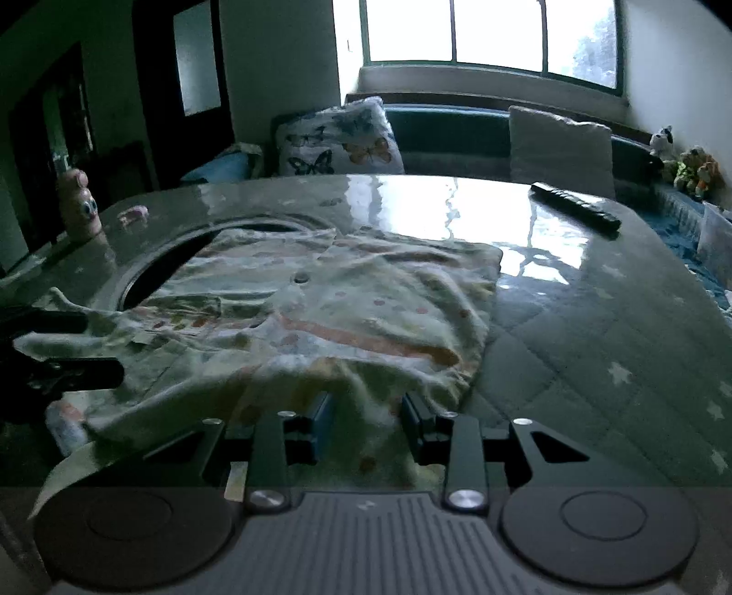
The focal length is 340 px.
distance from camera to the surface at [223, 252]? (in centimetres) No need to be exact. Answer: ~37 cm
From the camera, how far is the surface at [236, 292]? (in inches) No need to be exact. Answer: ~12 in
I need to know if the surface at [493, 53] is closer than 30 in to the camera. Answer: no
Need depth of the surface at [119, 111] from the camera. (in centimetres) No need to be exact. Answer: ~192 cm
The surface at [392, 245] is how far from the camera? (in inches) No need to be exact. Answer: ~13 in
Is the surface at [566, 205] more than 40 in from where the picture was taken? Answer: no
